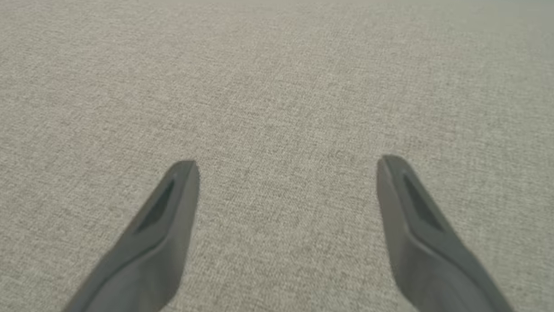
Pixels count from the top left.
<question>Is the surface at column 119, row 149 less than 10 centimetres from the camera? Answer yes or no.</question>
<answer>no</answer>
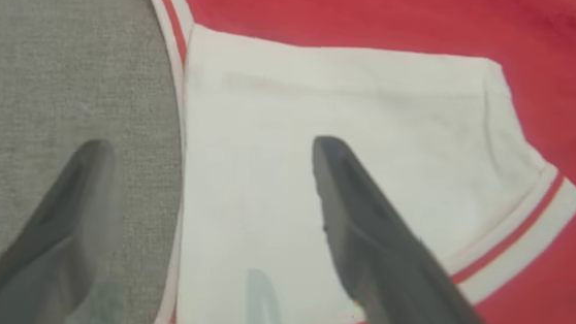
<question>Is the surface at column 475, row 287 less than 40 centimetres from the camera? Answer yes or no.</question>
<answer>yes</answer>
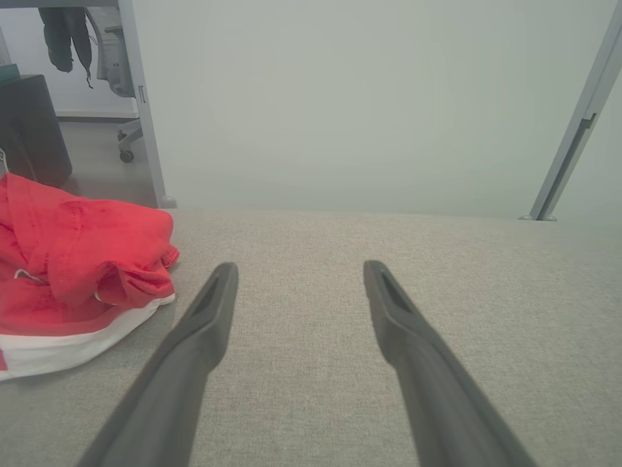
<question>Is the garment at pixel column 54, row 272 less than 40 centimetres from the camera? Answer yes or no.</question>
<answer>yes</answer>
